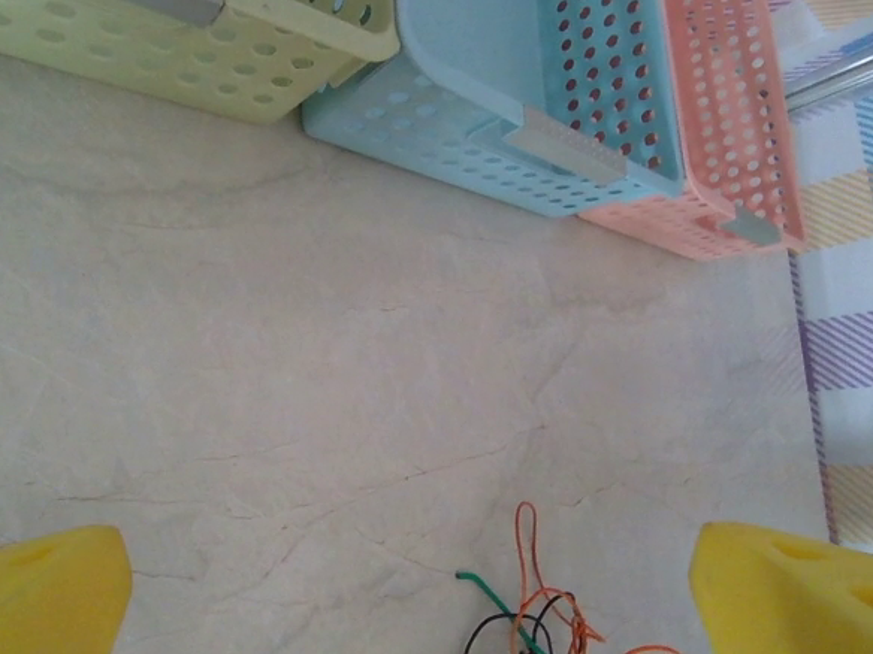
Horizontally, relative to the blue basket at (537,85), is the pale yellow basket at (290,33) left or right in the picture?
left
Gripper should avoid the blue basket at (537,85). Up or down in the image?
down
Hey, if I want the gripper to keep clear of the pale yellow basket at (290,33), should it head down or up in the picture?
down
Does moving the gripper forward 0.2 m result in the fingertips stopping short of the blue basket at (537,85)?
yep
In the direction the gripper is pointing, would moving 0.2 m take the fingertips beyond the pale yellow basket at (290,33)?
yep
